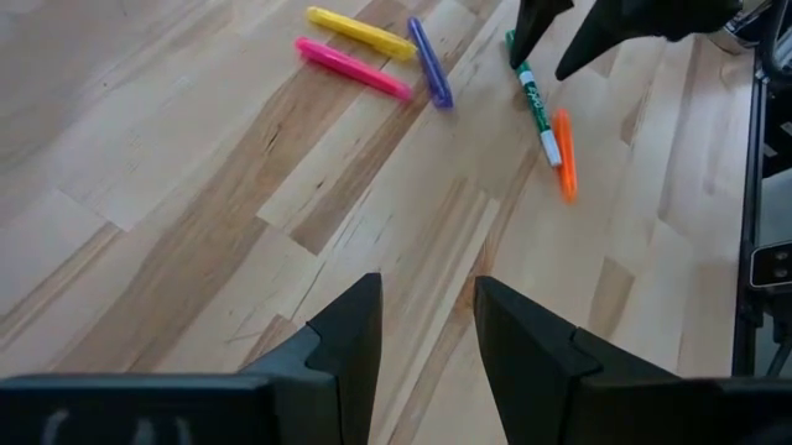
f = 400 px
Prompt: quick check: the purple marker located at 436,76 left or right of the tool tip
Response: right

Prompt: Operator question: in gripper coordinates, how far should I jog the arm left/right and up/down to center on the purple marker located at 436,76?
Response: right 1.8 centimetres, up 5.9 centimetres

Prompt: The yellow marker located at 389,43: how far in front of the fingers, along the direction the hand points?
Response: approx. 24.2 centimetres

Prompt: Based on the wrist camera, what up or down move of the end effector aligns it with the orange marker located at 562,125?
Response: up 2.0 centimetres

